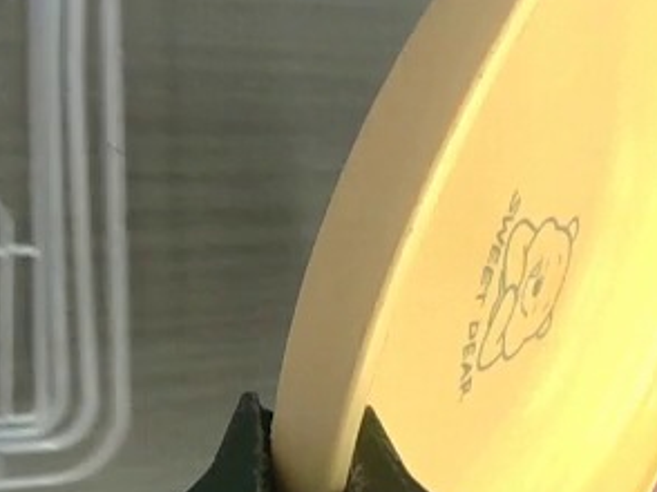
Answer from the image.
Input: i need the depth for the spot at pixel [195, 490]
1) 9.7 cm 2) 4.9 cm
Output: 1
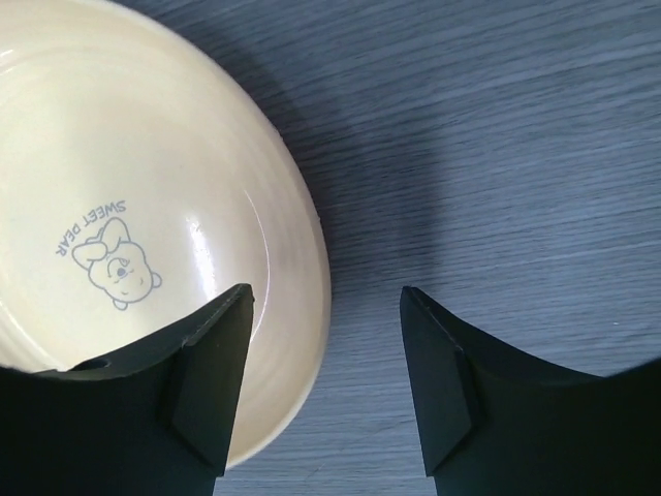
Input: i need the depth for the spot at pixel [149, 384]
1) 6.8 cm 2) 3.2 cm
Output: 1
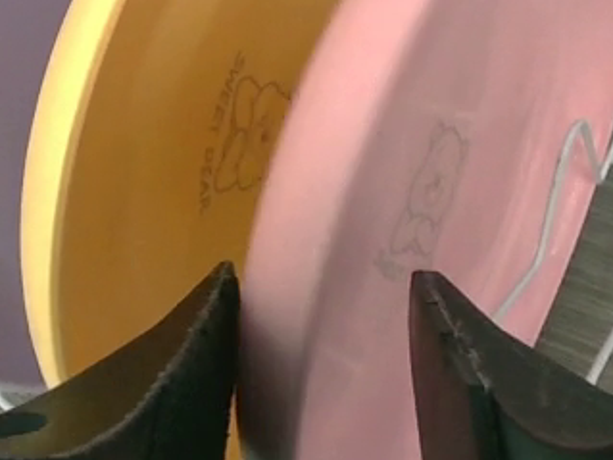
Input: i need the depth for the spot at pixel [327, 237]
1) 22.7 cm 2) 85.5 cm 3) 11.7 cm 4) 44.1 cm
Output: 3
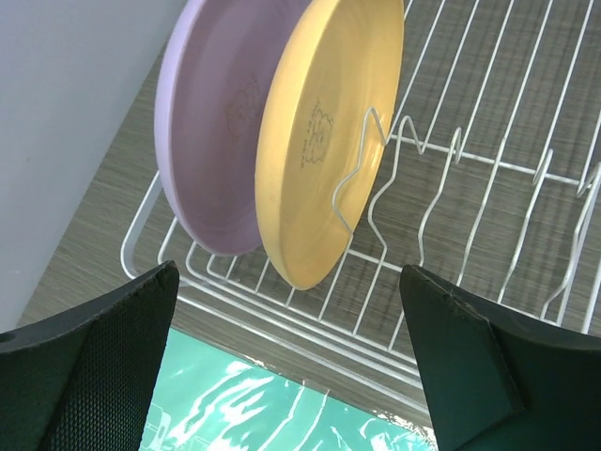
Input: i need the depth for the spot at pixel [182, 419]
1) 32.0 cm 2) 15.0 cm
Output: 1
